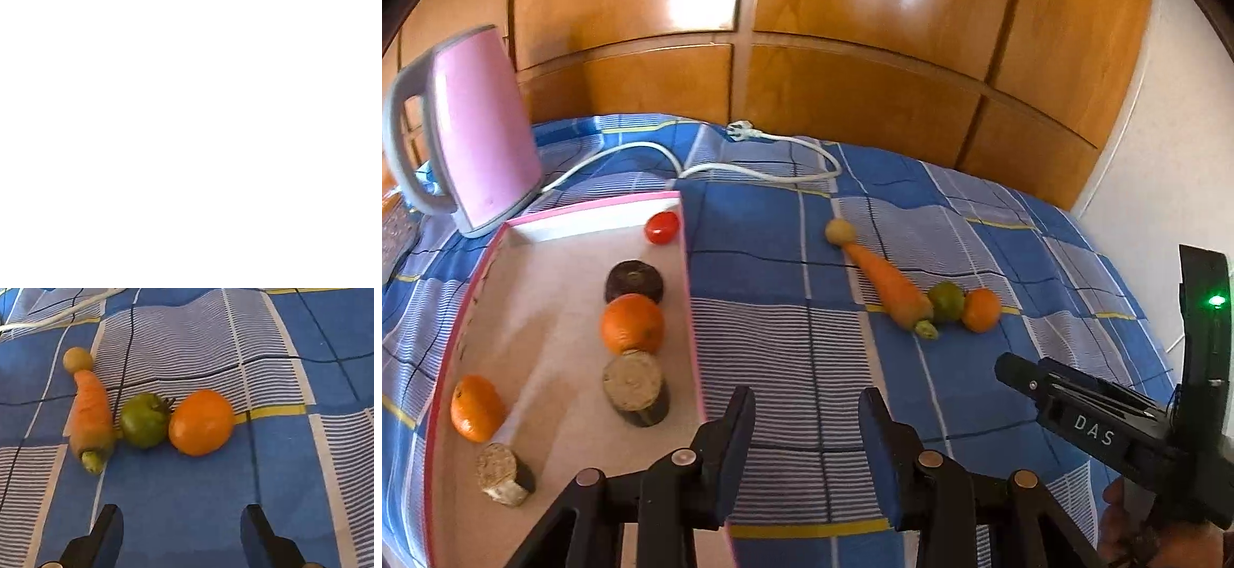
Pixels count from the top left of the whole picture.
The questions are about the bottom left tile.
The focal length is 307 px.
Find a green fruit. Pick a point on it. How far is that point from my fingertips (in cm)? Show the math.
Where the fingertips would meet: at (182, 513), depth ≈ 12.9 cm
Green fruit: at (143, 420), depth ≈ 17.2 cm
Forward = object depth − fingertip depth = 17.2 − 12.9 = 4.3 cm
Right of the fingertips ≈ -2.1 cm
Down from the fingertips ≈ -4.2 cm
Straight-line distance = √(forward² + right² + down²) = √(4.3² + (-2.1)² + (-4.2)²) = 6.4 cm
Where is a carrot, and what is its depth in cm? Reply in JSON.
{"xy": [89, 414], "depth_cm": 18.3}
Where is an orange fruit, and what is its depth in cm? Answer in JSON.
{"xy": [202, 421], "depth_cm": 16.5}
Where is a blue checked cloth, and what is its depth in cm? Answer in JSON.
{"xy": [361, 390], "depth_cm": 17.8}
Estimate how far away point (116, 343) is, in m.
0.269
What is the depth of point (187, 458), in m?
0.178
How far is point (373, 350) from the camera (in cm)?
19.5
